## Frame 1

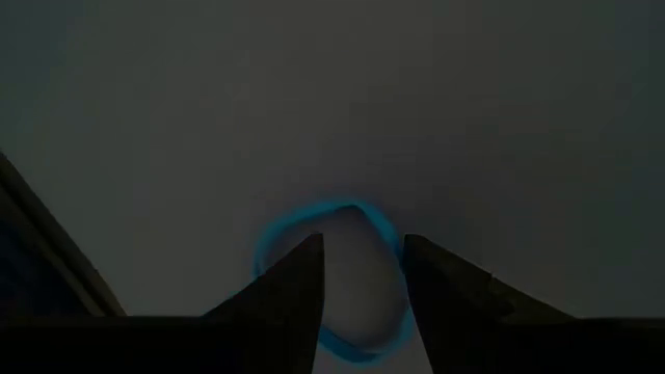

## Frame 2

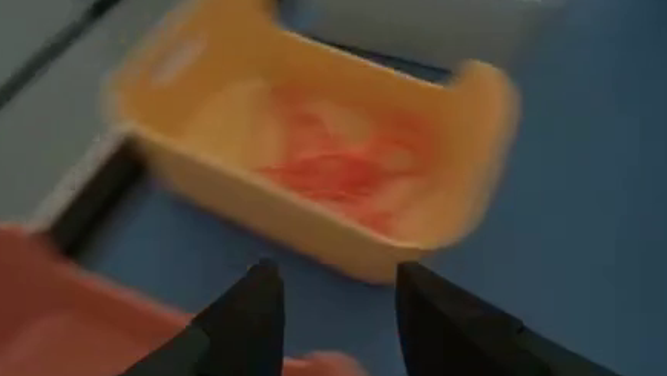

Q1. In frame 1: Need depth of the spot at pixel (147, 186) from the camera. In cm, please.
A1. 13.2 centimeters

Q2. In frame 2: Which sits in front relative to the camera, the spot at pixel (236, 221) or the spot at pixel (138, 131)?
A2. The spot at pixel (138, 131)

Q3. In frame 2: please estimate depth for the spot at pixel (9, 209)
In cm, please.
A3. 123.1 centimeters

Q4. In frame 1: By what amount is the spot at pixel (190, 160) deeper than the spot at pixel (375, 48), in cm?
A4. 2.3 centimeters

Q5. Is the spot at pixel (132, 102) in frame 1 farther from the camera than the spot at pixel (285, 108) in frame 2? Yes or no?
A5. No

